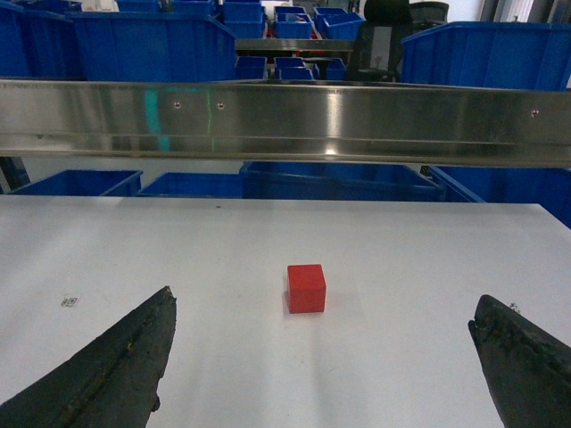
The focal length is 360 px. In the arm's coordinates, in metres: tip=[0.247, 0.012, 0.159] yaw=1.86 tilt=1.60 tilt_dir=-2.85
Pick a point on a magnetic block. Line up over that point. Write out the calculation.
Magnetic block: pixel (305, 287)
Spot straight below the gripper: below the picture
Offset right in the picture ≈ 0.002 m
Offset up in the picture ≈ 0.198 m
Picture right, in the arm's axes = (cos(yaw), sin(yaw)) = (cos(1.86), sin(1.86)) = (-0.285, 0.958)
Picture up, in the arm's axes = (-sin(yaw), cos(yaw)) = (-0.958, -0.285)
Move = offset right × picture right + offset up × picture up = 0.002 × (-0.285, 0.958) + 0.198 × (-0.958, -0.285) = (-0.190, -0.055) m
Goal = tip + move = (0.247, 0.012) + (-0.190, -0.055) = (0.057, -0.043) m
Distance to move = √((-0.190)² + (-0.055)²) = 0.198 m
Lined up before the move (within 0.02 m)? 0.198 ≥ 0.02, so no
